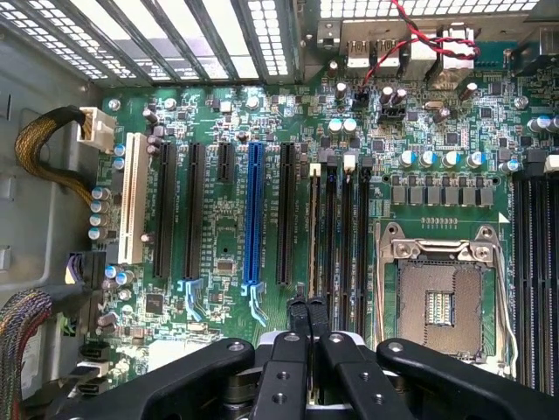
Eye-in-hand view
Along the camera's depth axis, how much farther is the ram at (314, 227) than point (274, 366), in cm? Digits only.
=> 12.6
In three-dimensional space, how far apart are the ram at (314, 227) and the bare processor socket at (441, 302), in cm? Digits only.
=> 8.9
What's the camera depth reading for the bare processor socket at (441, 302), in cm? Digits only.
=> 20.8
Compute the depth of point (479, 280) in camera coordinates. (in cm) Digits only.
=> 20.6
Identify the one closer to the camera: point (287, 374) or point (162, 72).
=> point (287, 374)
